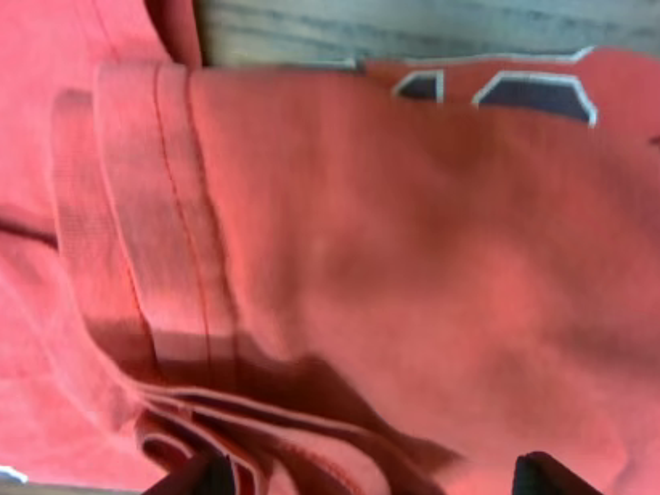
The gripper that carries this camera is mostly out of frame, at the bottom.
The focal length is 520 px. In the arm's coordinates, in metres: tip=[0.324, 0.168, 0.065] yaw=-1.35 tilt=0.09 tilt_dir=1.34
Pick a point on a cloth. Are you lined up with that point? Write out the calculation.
Cloth: pixel (360, 283)
Where the gripper would land: (386, 358)
Gap right in the image: about -0.007 m
Gap up in the image: about 0.020 m
Image right, in the arm's axes = (cos(yaw), sin(yaw)) = (cos(-1.35), sin(-1.35)) = (0.219, -0.976)
Image up, in the arm's axes = (-sin(yaw), cos(yaw)) = (0.976, 0.219)
Move = gap right * image right + gap up * image up = -0.007 * (0.219, -0.976) + 0.020 * (0.976, 0.219) = (0.018, 0.011) m
Goal = tip + move = (0.324, 0.168) + (0.018, 0.011) = (0.342, 0.179) m
Distance to move = sqrt(0.018^2 + 0.011^2) = 0.021 m
Lined up (within 0.02 m)? 0.021 >= 0.02, so no
